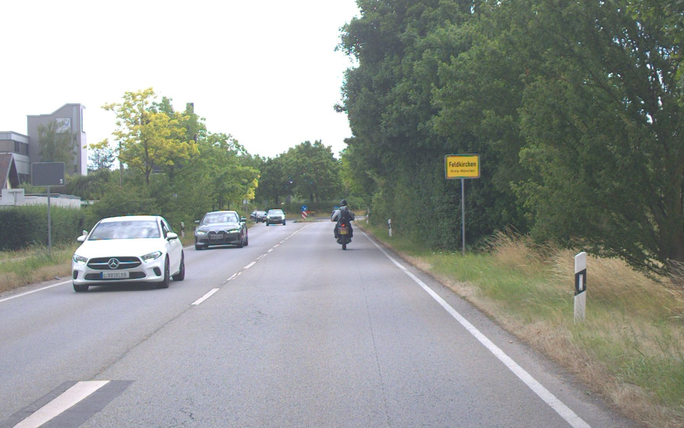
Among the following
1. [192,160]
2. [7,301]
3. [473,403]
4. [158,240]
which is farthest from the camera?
[192,160]

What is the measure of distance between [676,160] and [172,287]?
1013cm

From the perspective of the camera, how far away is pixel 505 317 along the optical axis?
56.8 feet

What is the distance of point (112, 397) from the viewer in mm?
10202

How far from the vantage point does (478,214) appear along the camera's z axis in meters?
38.4

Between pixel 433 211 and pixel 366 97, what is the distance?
4665mm

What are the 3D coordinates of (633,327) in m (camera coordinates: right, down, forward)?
(3.25, 1.26, 14.59)

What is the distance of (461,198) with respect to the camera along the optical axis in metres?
39.0

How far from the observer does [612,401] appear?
10.1 metres

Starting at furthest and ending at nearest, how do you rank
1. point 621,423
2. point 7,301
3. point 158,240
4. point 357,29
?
1. point 357,29
2. point 158,240
3. point 7,301
4. point 621,423

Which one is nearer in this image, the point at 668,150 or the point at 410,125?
the point at 668,150

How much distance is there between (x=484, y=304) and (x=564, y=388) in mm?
9023

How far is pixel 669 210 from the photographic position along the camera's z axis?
19397 millimetres

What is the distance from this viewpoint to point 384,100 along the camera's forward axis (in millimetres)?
41724

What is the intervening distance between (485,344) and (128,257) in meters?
12.0

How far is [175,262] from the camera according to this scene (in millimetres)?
25312

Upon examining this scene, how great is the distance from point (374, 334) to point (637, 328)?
9.83 ft

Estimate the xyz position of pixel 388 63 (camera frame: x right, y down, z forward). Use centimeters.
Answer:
(163, -528, 4620)

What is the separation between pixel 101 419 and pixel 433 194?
118 ft

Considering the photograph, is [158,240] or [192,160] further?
[192,160]

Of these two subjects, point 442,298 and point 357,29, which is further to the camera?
point 357,29

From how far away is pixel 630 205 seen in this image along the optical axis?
18.7 m

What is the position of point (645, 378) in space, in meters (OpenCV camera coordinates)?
(2.42, 1.30, 10.45)
